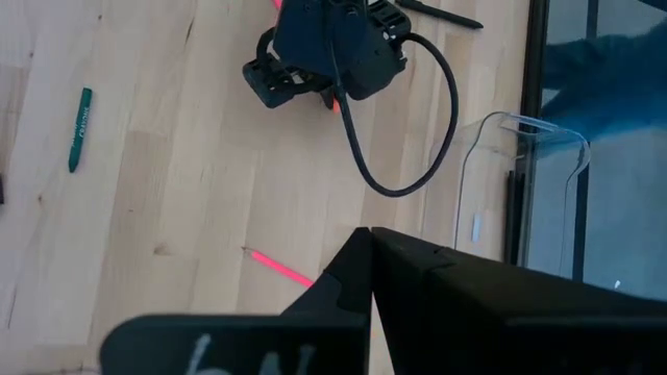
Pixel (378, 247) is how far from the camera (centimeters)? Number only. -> 9.1
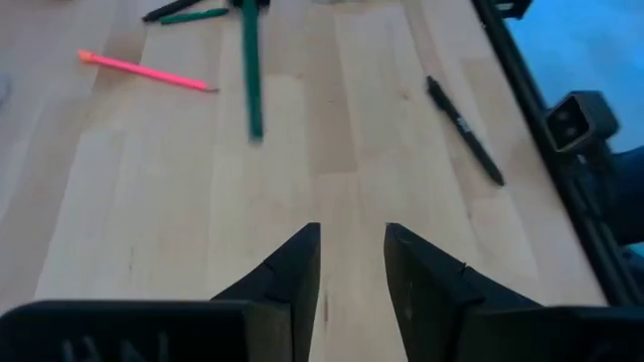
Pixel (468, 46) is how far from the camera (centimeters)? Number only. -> 40.2
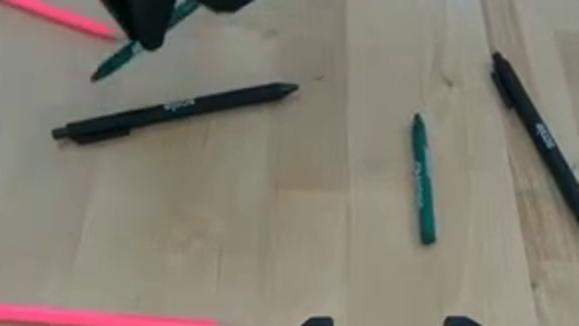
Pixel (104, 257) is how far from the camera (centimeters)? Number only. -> 33.9
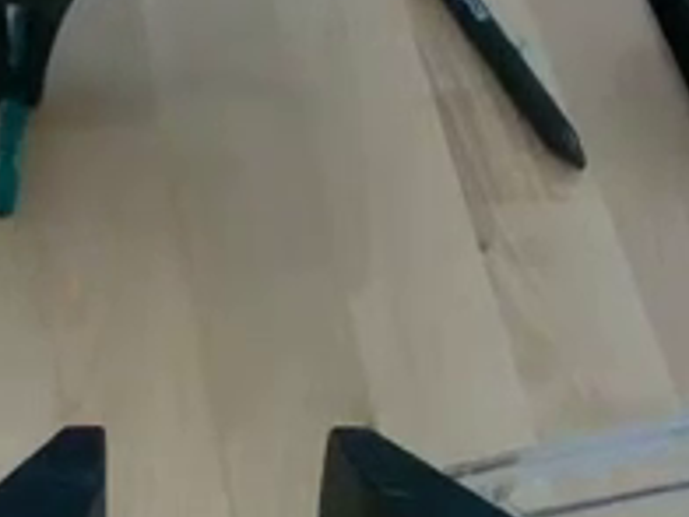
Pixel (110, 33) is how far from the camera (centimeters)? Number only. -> 39.5
